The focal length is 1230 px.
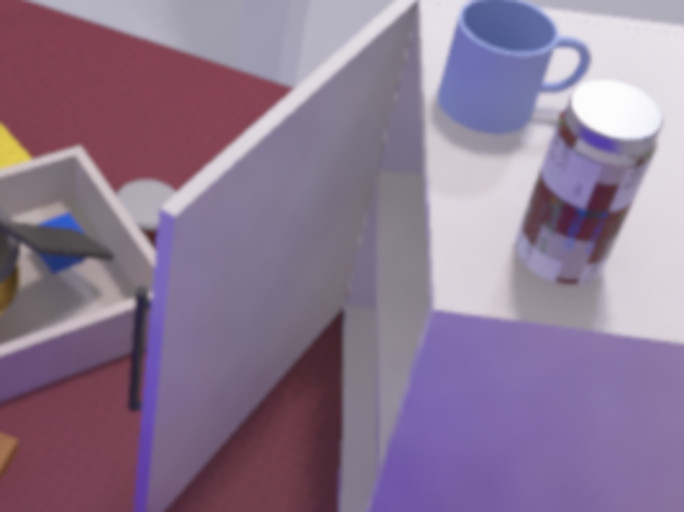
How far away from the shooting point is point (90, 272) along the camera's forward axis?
1426 mm

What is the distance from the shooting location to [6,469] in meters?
1.226

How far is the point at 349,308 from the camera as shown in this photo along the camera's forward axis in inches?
56.79

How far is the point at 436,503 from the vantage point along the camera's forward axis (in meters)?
1.044

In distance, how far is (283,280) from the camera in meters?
1.204

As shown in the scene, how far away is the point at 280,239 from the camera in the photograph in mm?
1137

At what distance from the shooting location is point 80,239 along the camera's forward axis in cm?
136.4
